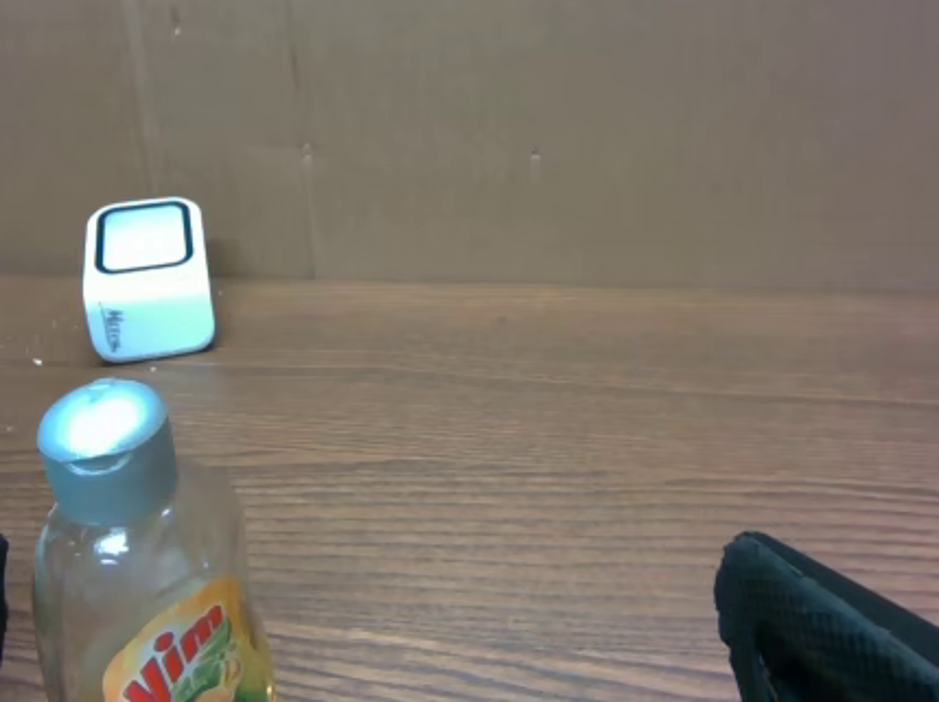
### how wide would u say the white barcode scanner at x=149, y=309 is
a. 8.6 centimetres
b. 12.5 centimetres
a

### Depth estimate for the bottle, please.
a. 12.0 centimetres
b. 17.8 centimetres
b

